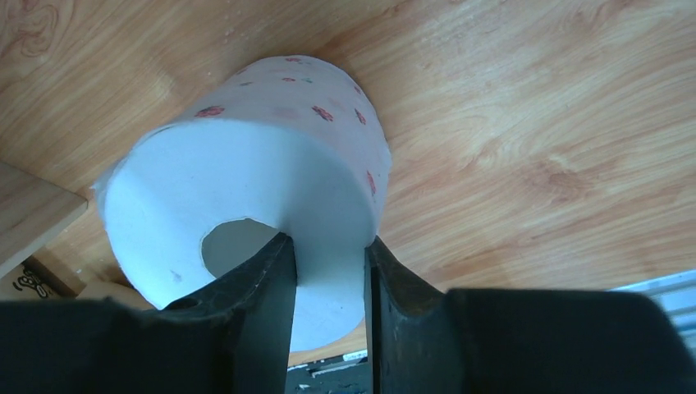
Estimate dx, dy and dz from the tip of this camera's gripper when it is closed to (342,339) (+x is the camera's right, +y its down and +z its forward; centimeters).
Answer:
(0.4, 12.7, 20.4)

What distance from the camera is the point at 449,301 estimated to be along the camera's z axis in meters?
0.039

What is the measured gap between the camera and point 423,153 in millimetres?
231

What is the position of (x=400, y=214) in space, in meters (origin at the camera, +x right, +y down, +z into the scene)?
(0.042, 0.014, 0.260)

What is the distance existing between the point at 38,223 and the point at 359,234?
272 mm

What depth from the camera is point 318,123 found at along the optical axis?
12.5cm

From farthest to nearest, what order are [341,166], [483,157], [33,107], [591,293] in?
[33,107] > [483,157] > [341,166] > [591,293]

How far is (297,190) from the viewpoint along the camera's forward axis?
12.0 cm

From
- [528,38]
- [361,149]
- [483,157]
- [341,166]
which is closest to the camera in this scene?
[341,166]

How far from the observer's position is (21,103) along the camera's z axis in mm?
253

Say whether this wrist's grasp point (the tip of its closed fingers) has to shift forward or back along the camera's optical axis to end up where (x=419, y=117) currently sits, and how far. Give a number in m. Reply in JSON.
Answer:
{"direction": "forward", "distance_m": 0.069}

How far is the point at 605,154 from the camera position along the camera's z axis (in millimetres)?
214

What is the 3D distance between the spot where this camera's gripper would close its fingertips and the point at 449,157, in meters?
0.118

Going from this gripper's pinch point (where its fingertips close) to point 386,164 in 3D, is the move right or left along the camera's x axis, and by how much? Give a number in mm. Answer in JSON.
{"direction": "right", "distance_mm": 30}

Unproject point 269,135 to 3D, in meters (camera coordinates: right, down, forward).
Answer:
(-0.024, -0.019, 0.112)

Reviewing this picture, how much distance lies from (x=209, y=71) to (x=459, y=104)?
156mm

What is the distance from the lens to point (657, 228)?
237 millimetres

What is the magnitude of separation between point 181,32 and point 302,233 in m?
0.161

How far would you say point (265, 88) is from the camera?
0.467 feet

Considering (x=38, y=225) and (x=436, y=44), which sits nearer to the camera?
(x=436, y=44)

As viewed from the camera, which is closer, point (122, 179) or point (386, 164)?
point (122, 179)

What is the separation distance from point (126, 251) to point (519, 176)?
0.223 metres

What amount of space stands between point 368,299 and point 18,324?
4.07 inches

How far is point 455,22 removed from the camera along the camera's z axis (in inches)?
7.36

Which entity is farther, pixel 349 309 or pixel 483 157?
pixel 483 157

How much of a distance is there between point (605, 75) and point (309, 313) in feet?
0.655

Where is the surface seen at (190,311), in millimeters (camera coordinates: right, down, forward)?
(-29, 22, 66)
